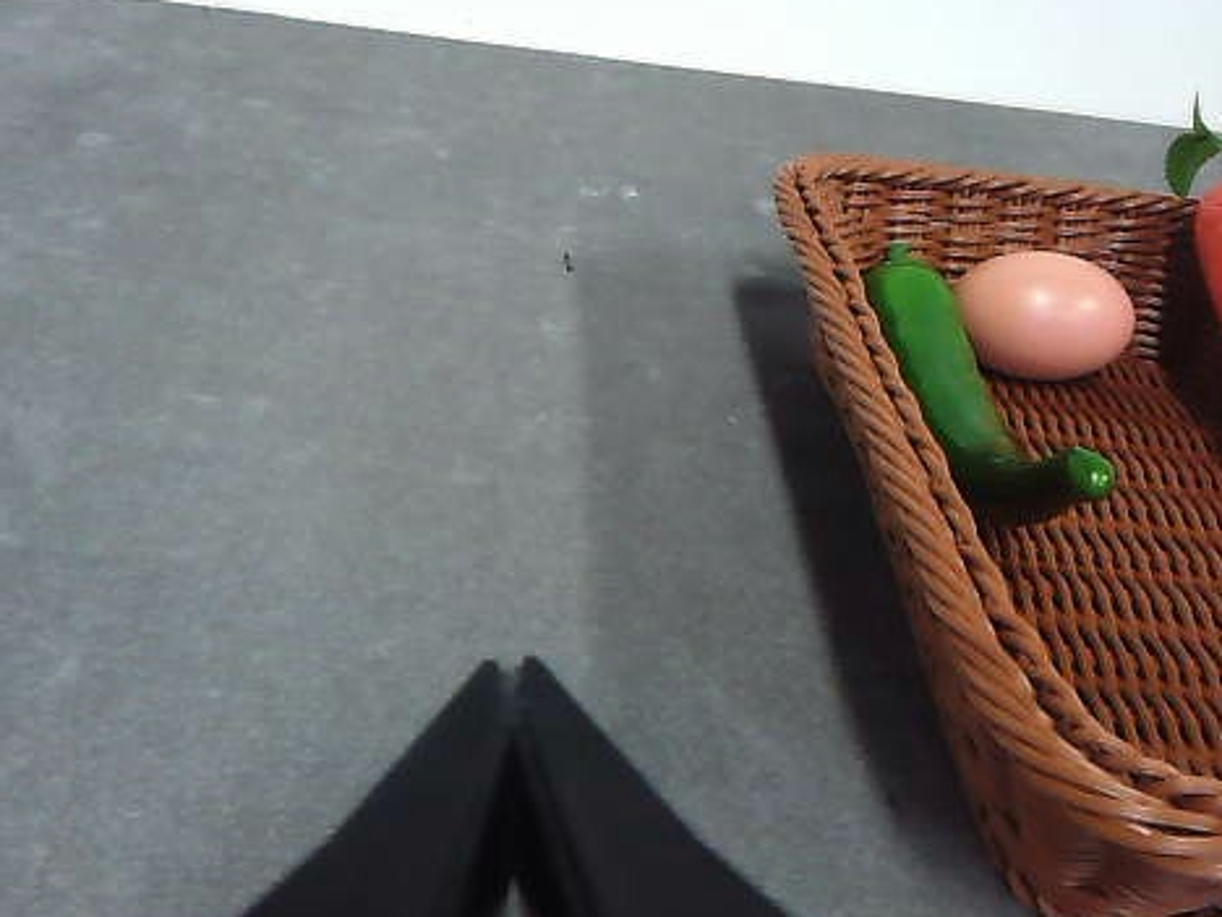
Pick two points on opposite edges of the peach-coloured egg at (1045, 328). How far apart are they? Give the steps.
Actual size ~ 4.3 cm
Endpoints: (1045, 252), (1045, 380)
Size in pixels = 380 - 252 = 128 px
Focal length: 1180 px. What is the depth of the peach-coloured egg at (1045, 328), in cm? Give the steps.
Depth = focal length * actual size / size in pixels = 1180 * 4.3 / 128 = 39.6 cm
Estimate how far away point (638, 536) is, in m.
0.334
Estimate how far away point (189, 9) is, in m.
0.703
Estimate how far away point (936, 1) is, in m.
0.705
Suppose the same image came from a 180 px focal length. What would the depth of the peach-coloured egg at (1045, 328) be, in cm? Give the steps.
Depth = focal length * actual size / size in pixels = 180 * 4.3 / 128 = 6.0 cm
